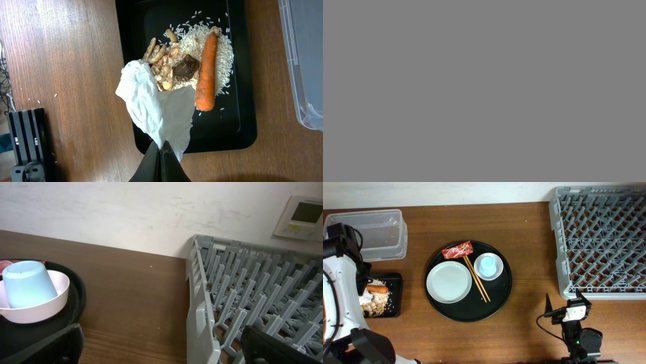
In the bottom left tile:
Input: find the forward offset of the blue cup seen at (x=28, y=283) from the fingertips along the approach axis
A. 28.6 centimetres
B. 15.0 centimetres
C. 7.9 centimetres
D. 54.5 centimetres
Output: B.
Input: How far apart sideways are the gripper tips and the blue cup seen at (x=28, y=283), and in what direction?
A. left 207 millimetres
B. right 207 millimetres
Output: A.
